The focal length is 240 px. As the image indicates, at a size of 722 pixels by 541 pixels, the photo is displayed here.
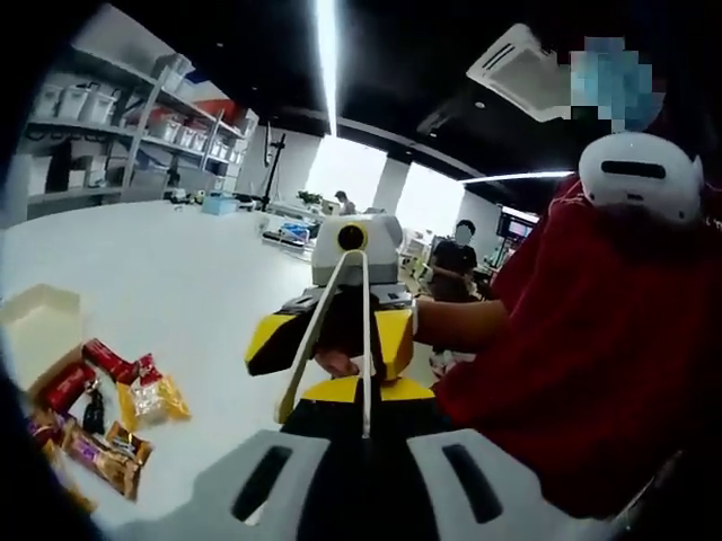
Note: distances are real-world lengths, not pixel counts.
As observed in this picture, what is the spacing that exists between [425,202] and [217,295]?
5.356m

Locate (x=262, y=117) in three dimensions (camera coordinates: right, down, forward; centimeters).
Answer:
(-230.4, -340.8, 413.2)

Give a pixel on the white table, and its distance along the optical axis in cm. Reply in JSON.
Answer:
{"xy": [169, 271], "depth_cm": 38.1}

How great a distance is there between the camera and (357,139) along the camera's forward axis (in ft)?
15.872

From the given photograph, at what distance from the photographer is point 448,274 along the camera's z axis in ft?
7.594

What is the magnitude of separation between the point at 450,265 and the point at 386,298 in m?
2.414

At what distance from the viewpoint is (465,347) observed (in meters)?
0.317

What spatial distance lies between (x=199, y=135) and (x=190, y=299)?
3355 mm

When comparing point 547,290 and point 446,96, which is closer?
point 547,290

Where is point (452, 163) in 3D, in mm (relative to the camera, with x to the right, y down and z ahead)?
(1876, -2314, 4546)

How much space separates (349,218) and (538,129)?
366.7cm

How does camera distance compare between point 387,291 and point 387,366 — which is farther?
point 387,291

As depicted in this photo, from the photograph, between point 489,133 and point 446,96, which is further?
point 489,133

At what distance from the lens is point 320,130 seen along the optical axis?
4.690 metres

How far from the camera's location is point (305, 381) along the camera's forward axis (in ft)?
0.889

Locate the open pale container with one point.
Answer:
(40, 321)

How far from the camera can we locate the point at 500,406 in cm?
19.9

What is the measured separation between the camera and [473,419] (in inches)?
8.84

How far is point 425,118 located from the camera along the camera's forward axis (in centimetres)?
337.9
